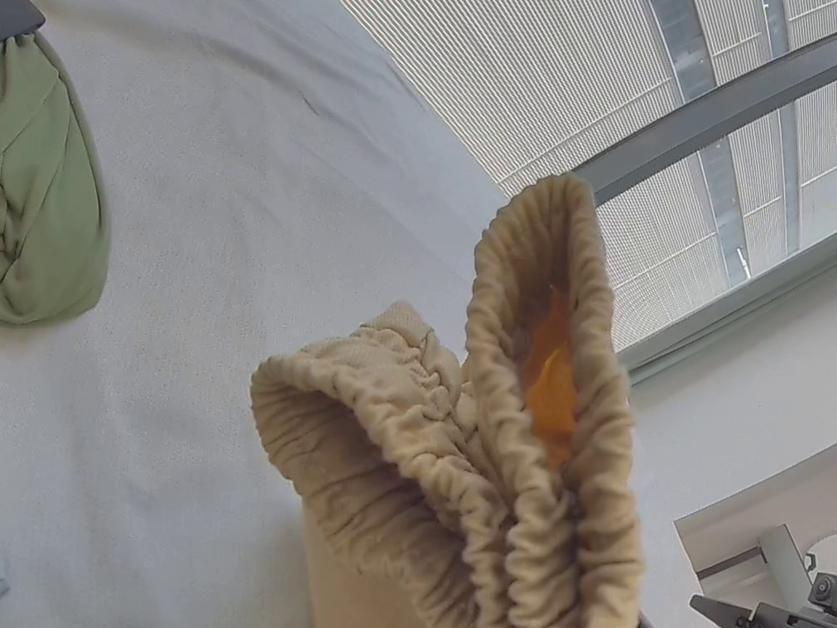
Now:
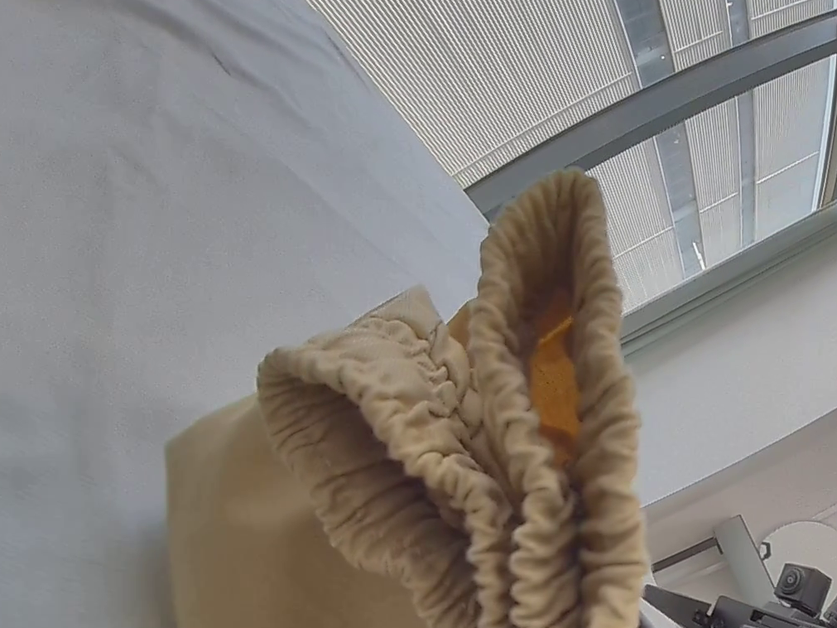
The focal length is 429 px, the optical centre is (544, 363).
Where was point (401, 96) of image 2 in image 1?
[455, 117]
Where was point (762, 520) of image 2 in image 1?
[807, 531]
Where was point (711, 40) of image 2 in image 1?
[749, 42]
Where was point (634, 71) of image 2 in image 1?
[674, 77]
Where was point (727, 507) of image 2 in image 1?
[771, 517]
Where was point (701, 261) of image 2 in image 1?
[747, 269]
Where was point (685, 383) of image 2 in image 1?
[730, 390]
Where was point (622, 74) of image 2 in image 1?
[661, 80]
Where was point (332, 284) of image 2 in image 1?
[422, 308]
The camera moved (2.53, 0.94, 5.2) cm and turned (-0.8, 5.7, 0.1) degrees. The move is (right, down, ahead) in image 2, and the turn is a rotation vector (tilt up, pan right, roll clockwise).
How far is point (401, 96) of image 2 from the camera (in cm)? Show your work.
Same point in image 1: (455, 117)
Lens distortion: too large to triangulate
Estimated depth ≈ 107.1 cm
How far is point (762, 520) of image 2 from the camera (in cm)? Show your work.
Same point in image 1: (807, 531)
Lens distortion: too large to triangulate
Estimated depth ≈ 232.5 cm
